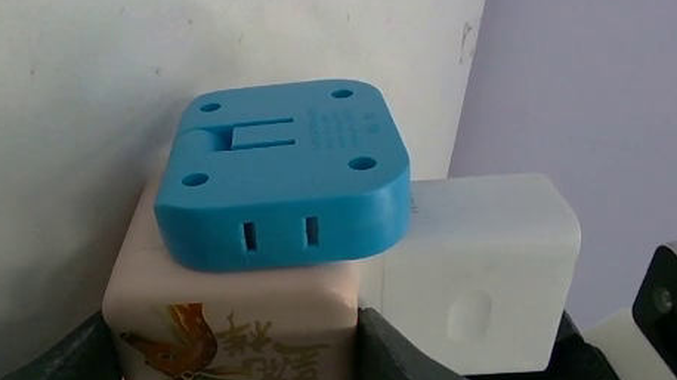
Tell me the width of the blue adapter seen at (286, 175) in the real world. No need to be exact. 53 millimeters
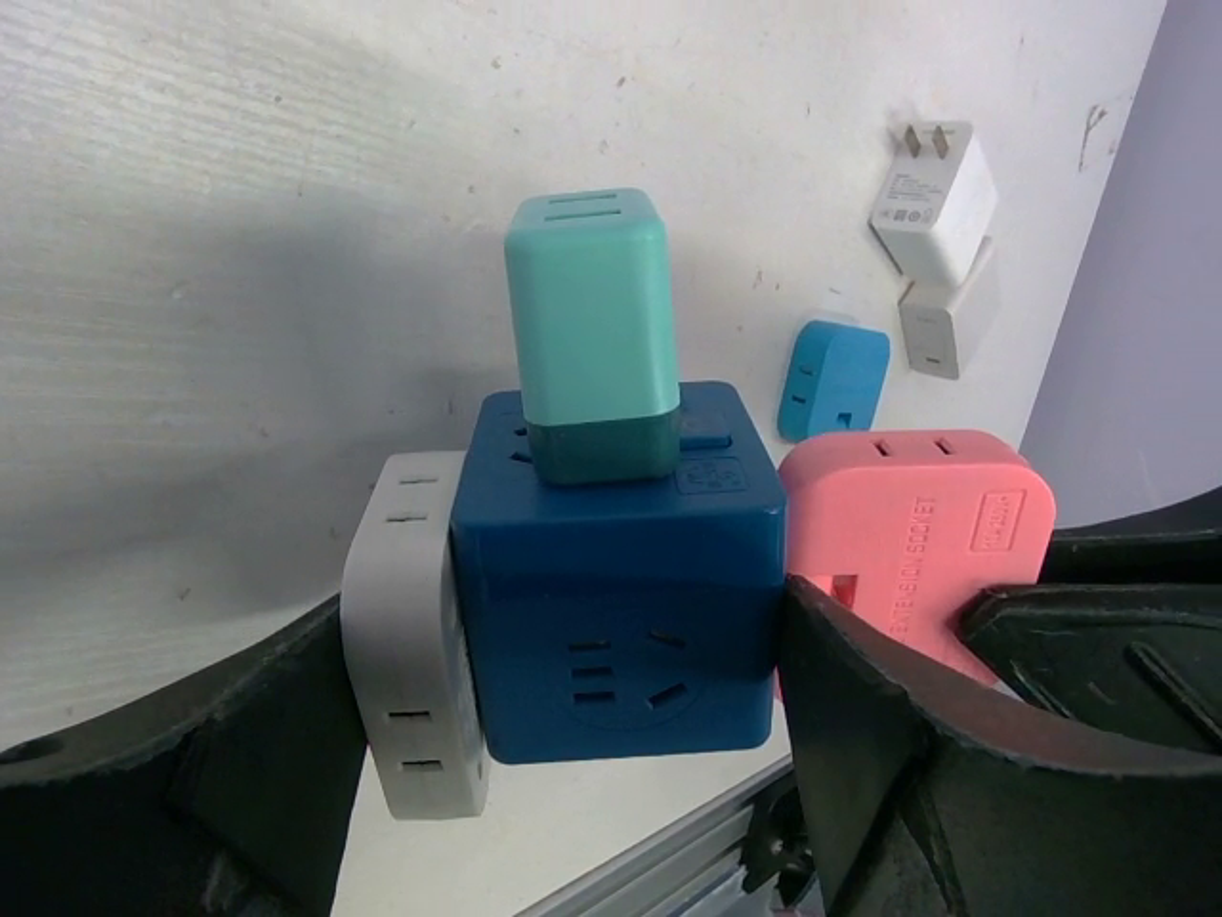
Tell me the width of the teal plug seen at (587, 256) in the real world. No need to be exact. 25 millimeters
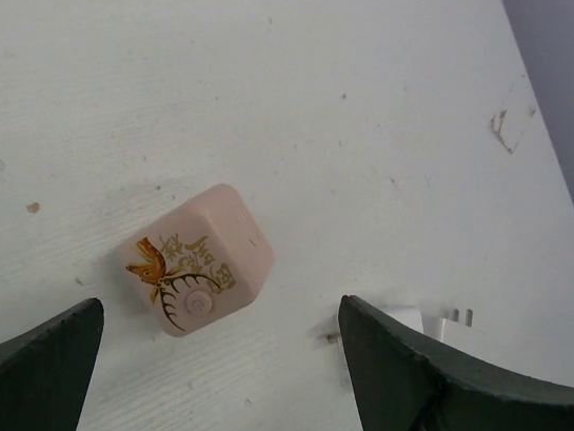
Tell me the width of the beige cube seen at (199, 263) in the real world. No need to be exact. 70 millimeters
